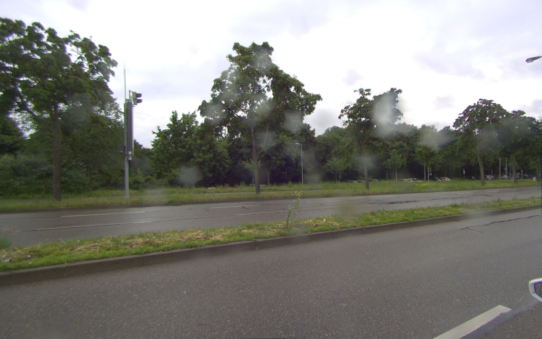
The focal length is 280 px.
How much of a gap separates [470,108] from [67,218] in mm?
46116

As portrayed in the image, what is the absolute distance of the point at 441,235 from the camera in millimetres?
6586

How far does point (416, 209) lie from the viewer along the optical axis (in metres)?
9.01

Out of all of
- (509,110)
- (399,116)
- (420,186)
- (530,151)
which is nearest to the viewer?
(399,116)

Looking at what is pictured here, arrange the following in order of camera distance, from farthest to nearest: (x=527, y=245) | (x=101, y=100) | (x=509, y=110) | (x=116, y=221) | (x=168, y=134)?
1. (x=509, y=110)
2. (x=168, y=134)
3. (x=101, y=100)
4. (x=116, y=221)
5. (x=527, y=245)

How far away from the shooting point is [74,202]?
1403cm

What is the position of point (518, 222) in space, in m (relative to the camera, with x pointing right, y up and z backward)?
(7.40, -1.46, -8.39)

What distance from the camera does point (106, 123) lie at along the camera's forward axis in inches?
886

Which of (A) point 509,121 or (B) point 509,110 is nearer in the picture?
(A) point 509,121

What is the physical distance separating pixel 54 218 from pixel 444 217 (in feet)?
43.2

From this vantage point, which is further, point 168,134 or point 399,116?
point 168,134

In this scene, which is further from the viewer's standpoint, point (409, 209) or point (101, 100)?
point (101, 100)

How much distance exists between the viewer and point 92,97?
46.1ft

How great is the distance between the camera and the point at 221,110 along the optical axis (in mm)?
21922

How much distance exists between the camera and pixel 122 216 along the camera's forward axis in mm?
9854

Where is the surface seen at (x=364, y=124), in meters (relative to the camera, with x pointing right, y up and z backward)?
(8.42, 4.19, -25.59)

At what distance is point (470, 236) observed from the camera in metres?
6.61

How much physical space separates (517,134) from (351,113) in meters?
36.7

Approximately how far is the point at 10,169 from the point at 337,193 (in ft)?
77.5

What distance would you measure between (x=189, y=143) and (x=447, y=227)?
32.1m

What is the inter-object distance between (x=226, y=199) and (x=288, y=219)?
11.3 m

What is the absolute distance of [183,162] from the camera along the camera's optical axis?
37634 millimetres

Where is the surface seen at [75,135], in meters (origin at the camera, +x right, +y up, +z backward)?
(-15.27, 2.66, -21.51)
